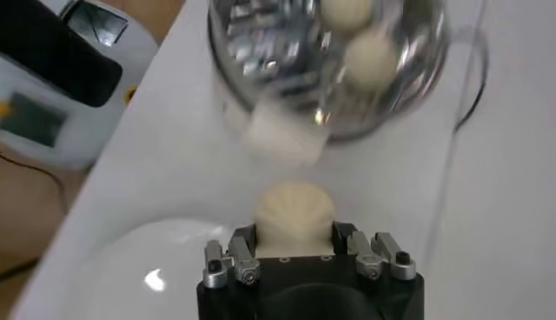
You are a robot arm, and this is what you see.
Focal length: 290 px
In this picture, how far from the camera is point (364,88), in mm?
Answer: That's 379 millimeters.
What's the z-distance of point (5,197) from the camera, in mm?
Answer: 997 millimeters.
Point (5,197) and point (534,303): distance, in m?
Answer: Estimated: 1.543 meters.
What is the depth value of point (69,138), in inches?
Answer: 34.4 inches.
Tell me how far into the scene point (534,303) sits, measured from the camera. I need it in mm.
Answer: The camera is 567 millimeters from point (534,303).
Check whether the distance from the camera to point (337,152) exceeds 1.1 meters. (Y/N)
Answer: N
